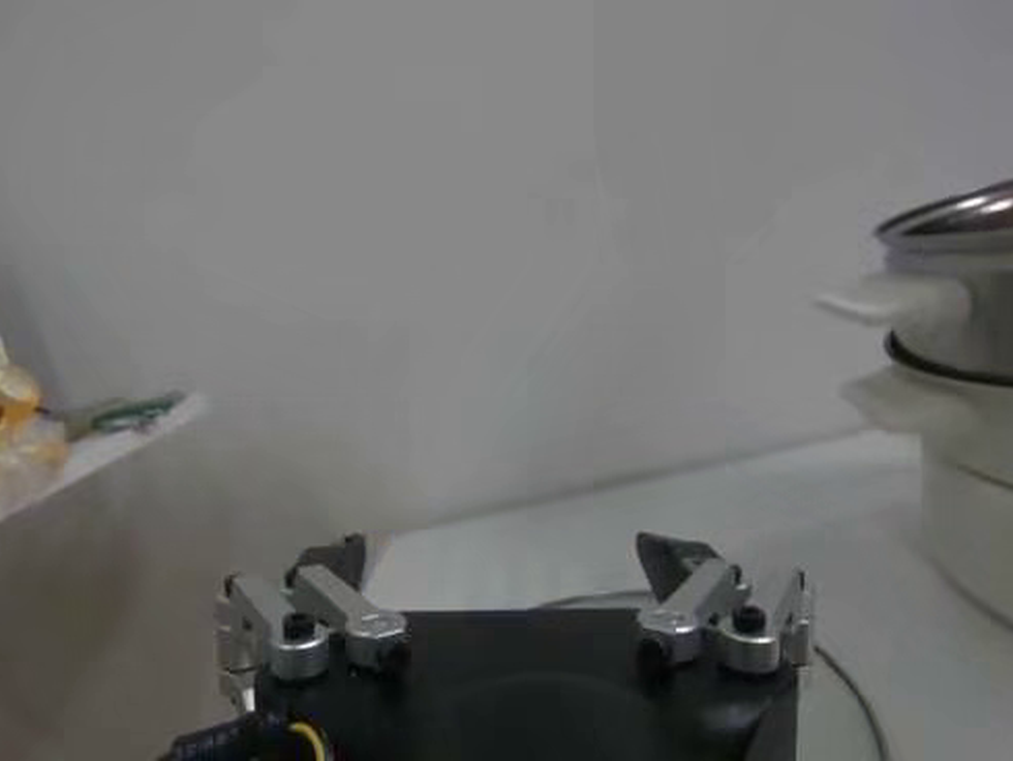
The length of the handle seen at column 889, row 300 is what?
7.7 cm.
